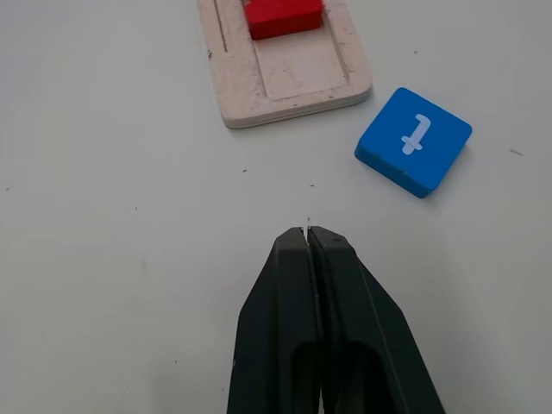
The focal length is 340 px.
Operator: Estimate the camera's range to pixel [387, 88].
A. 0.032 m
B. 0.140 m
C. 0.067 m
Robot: B.
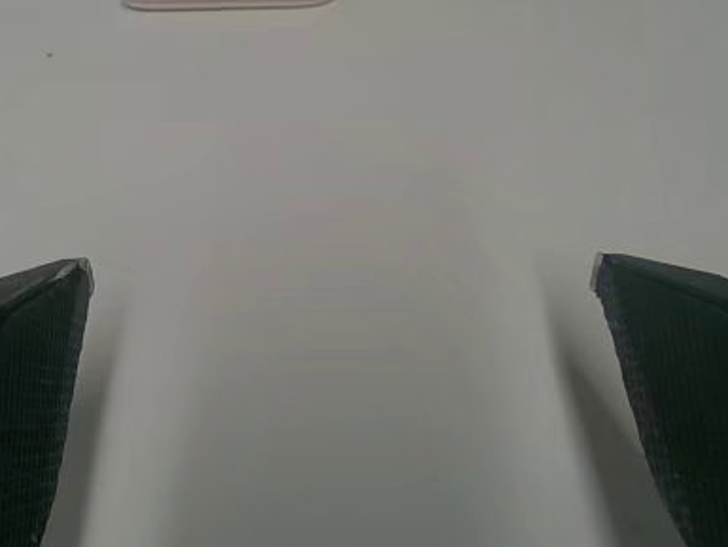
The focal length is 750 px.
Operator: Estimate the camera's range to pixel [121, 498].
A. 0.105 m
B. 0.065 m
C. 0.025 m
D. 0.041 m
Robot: A.
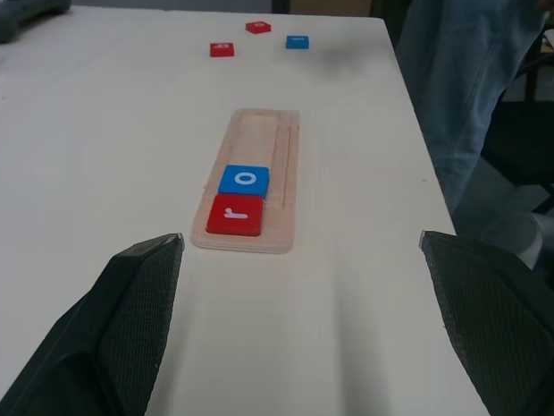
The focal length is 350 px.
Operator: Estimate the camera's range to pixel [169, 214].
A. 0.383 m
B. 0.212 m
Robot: B.
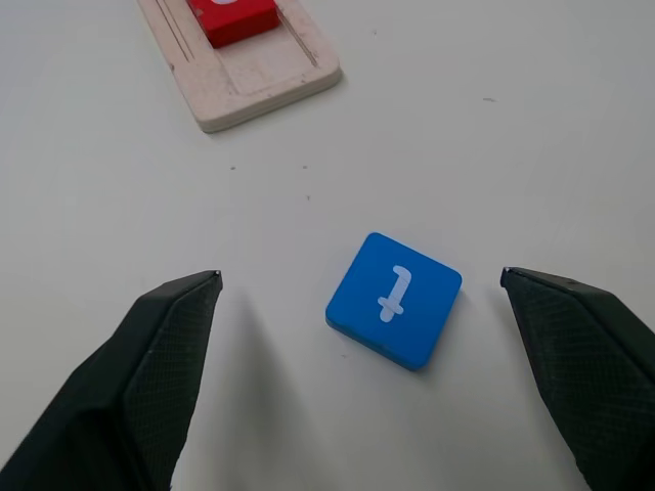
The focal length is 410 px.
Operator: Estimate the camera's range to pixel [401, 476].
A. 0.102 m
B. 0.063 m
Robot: A.
